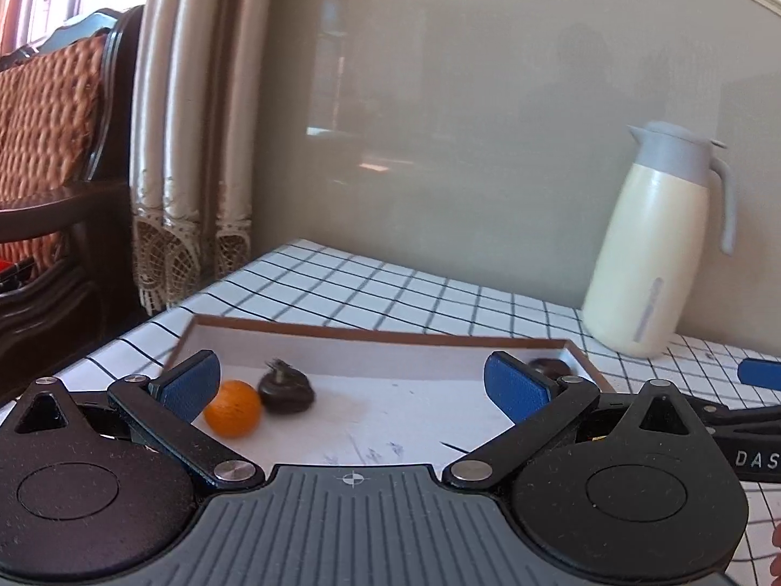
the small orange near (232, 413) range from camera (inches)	9.3
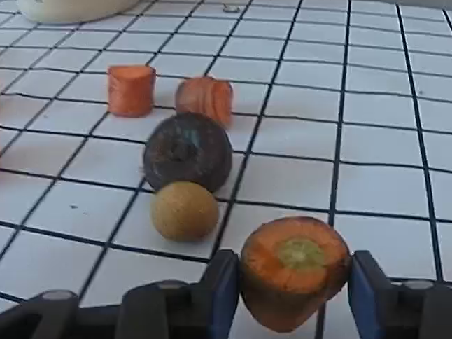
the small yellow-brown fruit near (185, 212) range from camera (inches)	8.2
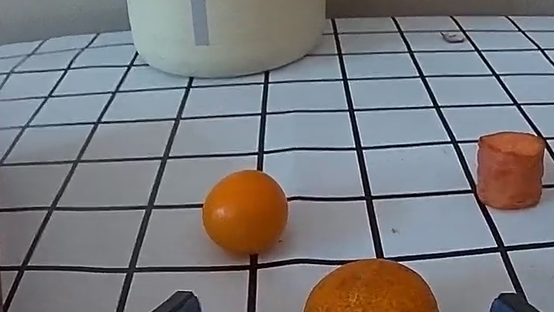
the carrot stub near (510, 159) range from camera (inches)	9.2
